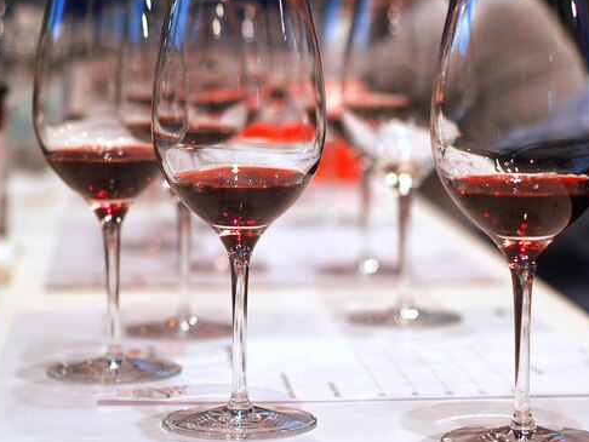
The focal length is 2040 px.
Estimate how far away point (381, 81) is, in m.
1.30
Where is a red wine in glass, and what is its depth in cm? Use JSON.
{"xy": [524, 202], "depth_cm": 94.3}
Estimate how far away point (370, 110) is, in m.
1.30
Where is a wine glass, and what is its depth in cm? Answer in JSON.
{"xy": [522, 149], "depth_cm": 94.4}
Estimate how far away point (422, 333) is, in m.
1.23
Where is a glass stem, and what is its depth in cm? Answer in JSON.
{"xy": [521, 331], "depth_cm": 94.5}
